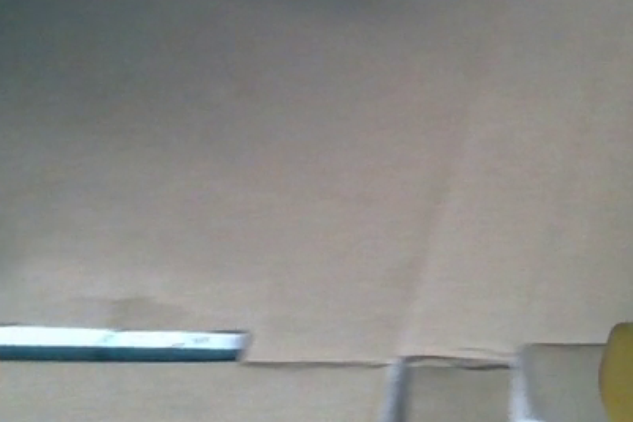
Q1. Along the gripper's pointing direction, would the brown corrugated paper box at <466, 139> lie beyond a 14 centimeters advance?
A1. no

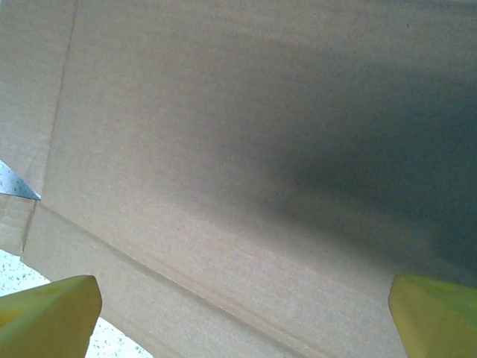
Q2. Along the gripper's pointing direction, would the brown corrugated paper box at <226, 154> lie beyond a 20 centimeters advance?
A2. no

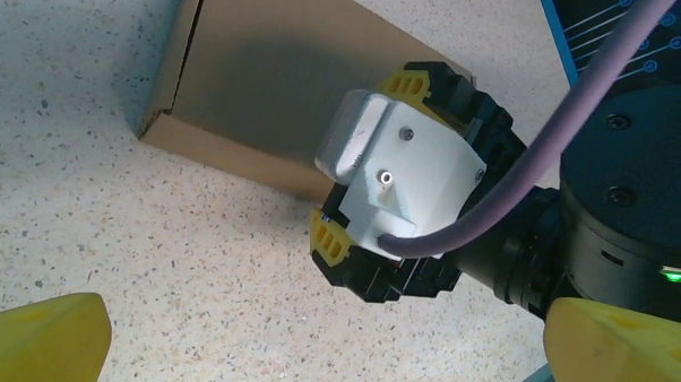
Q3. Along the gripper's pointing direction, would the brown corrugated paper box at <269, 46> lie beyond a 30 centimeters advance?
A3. no

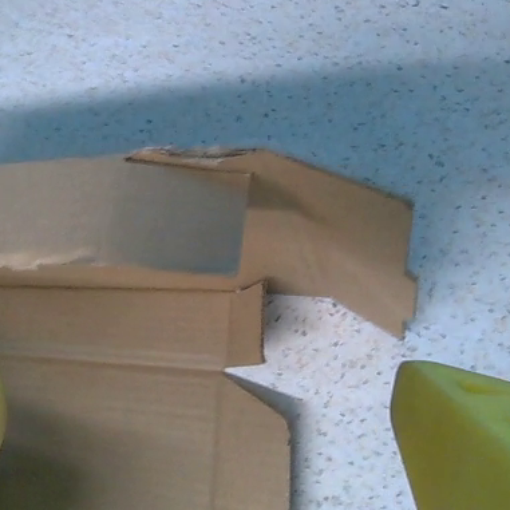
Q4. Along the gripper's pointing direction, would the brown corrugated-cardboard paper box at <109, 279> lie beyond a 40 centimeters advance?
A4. no

